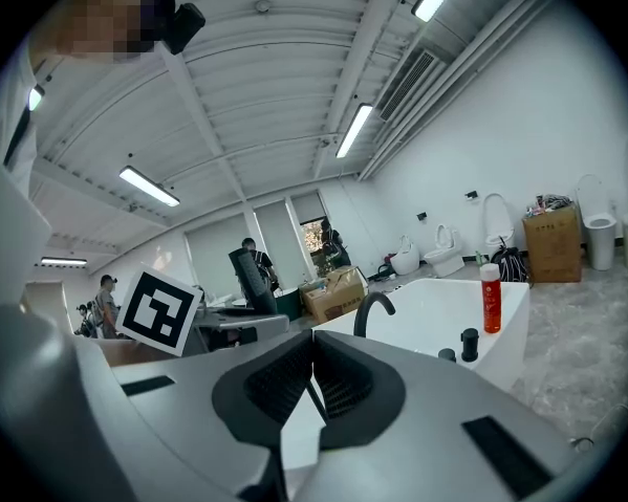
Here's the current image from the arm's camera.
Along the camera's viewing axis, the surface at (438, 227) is 2.81 meters out.
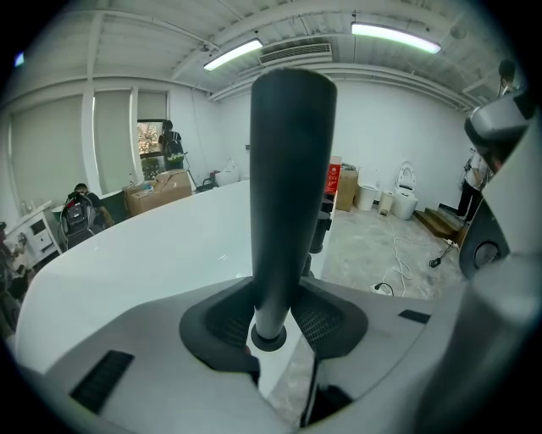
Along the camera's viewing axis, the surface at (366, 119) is 2.27 meters out.
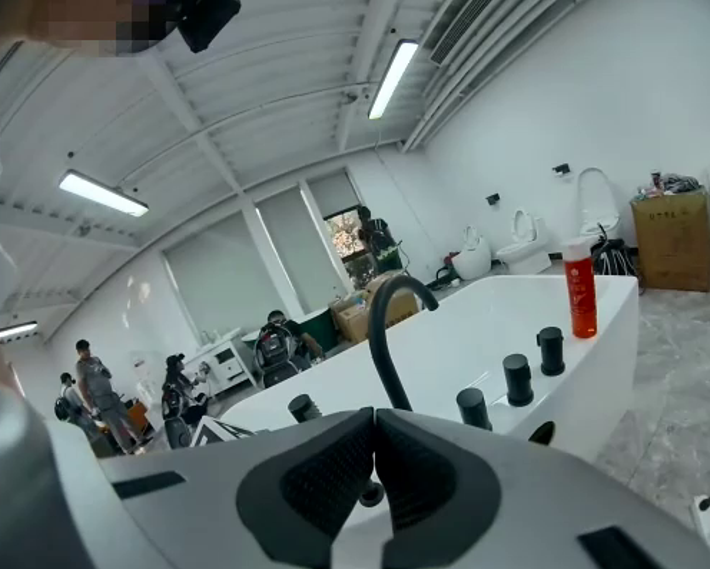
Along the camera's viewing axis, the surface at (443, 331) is 1.11 meters out.
